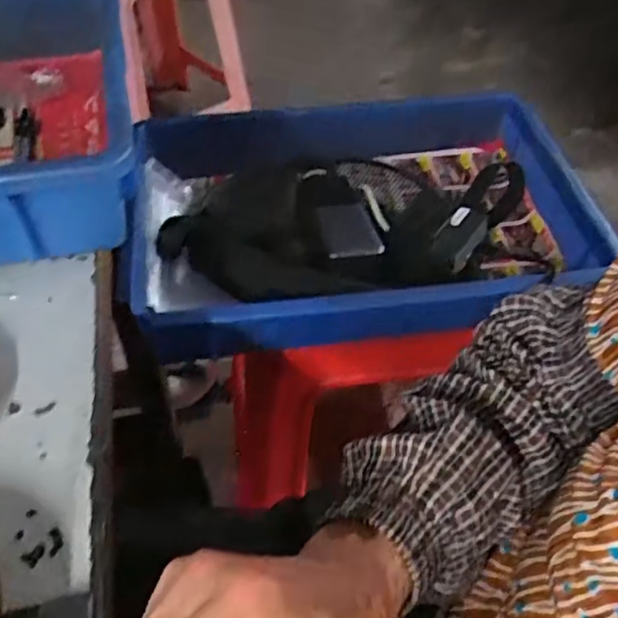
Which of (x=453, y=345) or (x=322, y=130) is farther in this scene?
(x=322, y=130)

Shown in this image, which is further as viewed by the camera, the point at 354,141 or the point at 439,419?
the point at 354,141

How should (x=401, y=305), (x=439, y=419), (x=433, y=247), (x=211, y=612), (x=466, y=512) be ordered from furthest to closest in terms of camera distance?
1. (x=433, y=247)
2. (x=401, y=305)
3. (x=439, y=419)
4. (x=466, y=512)
5. (x=211, y=612)

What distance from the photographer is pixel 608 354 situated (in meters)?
0.304

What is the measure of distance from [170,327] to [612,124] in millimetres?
1294

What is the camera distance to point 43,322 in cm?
38.1

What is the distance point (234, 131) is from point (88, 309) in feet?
1.265

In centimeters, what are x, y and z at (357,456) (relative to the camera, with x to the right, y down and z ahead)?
(2.4, 7.3, 32.1)

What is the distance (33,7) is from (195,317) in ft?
0.928

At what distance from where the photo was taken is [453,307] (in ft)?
1.779

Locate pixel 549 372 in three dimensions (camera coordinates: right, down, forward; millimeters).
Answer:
(128, 34, 342)

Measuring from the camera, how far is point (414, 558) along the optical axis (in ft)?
0.863

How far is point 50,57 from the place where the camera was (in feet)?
1.833

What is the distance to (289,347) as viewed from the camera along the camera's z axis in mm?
575

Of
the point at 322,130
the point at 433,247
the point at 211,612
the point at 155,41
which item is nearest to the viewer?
the point at 211,612

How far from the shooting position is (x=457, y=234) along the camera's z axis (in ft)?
1.995

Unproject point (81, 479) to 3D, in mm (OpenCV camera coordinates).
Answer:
(-108, 81, 312)

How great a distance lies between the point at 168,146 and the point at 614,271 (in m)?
0.527

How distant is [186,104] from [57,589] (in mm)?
1870

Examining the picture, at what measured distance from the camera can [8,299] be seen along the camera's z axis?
39.1 centimetres

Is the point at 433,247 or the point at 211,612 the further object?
the point at 433,247

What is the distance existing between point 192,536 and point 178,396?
60.9 centimetres

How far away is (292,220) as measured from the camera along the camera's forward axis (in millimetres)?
646
